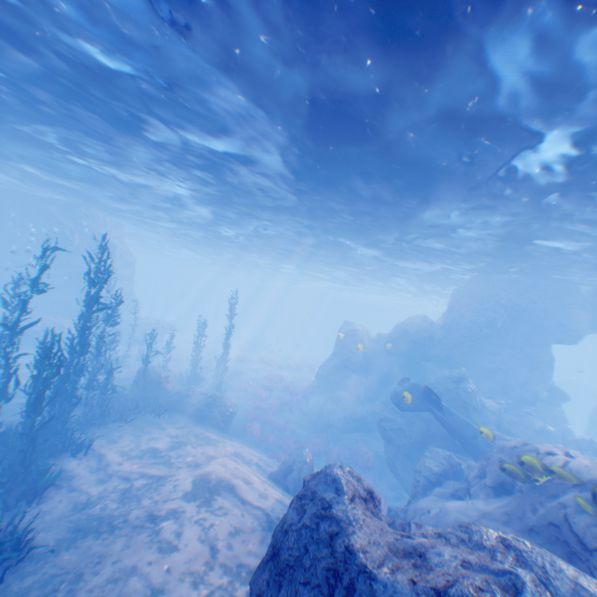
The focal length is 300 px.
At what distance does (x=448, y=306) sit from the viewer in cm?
2520

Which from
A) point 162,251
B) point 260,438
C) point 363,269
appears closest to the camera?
point 260,438

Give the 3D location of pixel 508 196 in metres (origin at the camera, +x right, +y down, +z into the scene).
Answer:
(8.27, -4.02, 11.74)

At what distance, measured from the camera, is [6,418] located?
1270 centimetres

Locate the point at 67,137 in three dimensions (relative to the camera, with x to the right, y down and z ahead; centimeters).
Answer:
(-1073, -748, 1387)

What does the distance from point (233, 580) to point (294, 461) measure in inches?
288

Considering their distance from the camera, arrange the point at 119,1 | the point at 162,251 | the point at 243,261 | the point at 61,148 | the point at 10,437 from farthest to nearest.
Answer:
the point at 162,251 → the point at 243,261 → the point at 61,148 → the point at 10,437 → the point at 119,1

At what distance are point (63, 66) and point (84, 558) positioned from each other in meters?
13.2

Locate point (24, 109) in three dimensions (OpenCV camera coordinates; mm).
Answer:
(-11064, -7633, 12062)

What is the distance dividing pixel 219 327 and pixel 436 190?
6480 centimetres

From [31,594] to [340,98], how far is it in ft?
43.0

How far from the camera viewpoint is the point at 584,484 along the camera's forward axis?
693 cm

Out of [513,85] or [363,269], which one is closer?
[513,85]

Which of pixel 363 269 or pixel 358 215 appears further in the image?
pixel 363 269

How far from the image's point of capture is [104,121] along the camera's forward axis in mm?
11836

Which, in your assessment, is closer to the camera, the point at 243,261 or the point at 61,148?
the point at 61,148

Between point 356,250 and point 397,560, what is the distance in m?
22.0

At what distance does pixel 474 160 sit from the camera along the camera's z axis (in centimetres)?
991

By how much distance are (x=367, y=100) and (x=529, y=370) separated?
2475 cm

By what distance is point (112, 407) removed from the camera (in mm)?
14844

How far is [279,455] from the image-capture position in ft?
59.0

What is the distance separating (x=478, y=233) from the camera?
1614 cm

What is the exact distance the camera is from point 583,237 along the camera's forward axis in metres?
14.2
